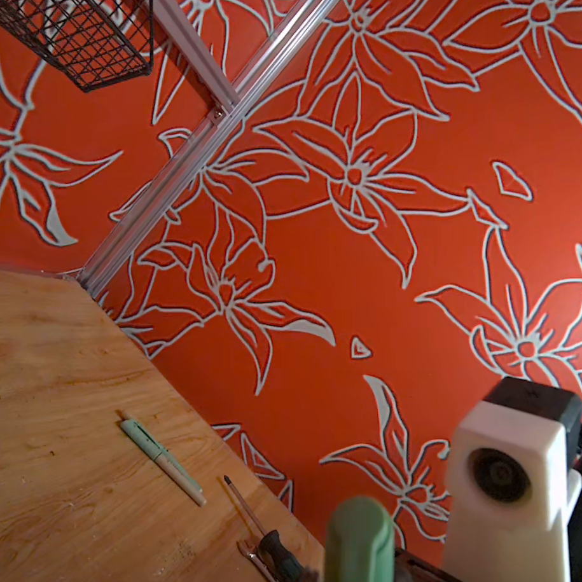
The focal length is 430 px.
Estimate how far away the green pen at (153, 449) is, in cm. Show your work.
Physical size: about 13.7 cm
Endpoints: (124, 420), (205, 500)
Size in pixels = sqrt((205 - 124)^2 + (500 - 420)^2) = 114 px
Depth = focal length * physical size / size in pixels = 430 * 13.7 / 114 = 51.7 cm
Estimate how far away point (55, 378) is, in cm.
50.6
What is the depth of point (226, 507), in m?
0.572
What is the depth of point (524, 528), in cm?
13.7
